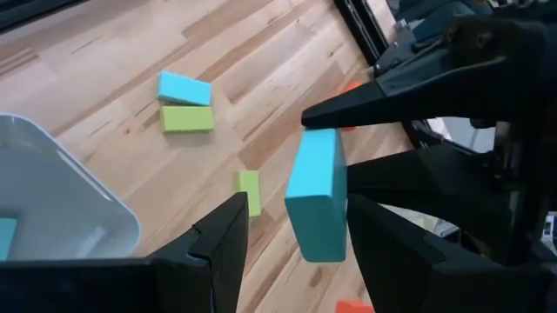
- Fingertips: closer than 30in to the green block at (184, 118)? Format: JSON
- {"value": true}
